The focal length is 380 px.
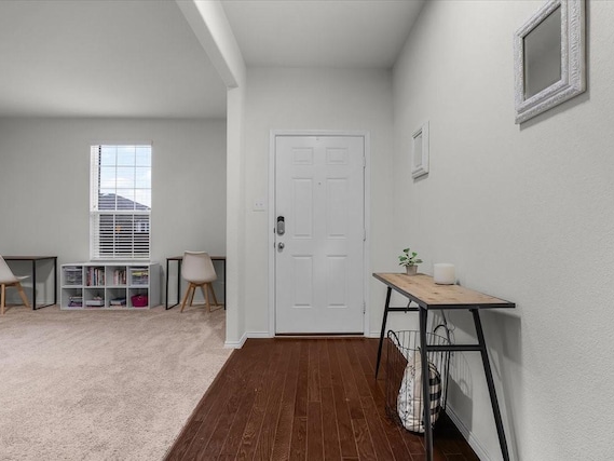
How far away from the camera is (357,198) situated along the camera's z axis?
378 cm

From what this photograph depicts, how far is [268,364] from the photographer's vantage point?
9.89 ft

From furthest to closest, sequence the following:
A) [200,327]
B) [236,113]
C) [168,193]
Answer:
[168,193]
[200,327]
[236,113]

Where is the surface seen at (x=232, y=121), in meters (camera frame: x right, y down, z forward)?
(-0.67, -0.99, 3.47)

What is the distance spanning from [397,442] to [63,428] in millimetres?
1756

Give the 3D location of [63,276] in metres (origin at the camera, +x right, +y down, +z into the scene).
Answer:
(-3.35, 0.64, 5.33)

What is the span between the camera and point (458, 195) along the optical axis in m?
2.06

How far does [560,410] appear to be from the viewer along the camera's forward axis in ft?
3.91

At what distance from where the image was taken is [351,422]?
6.80 feet

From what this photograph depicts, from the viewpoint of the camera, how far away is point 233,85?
134 inches

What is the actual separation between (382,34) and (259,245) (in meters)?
2.17

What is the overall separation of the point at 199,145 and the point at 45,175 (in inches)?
90.3

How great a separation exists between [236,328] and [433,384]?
6.46 feet

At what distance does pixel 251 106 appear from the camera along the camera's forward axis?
3780mm

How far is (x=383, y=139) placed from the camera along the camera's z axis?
12.4ft

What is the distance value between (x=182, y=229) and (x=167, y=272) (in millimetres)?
663

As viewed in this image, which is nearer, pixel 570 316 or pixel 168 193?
pixel 570 316

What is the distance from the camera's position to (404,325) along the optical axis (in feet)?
10.4

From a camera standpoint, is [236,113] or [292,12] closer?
[292,12]

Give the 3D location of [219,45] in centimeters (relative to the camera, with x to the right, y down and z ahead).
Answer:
(-62, -131, 273)

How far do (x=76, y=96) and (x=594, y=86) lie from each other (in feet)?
17.8

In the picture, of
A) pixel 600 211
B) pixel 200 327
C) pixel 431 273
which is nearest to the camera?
pixel 600 211
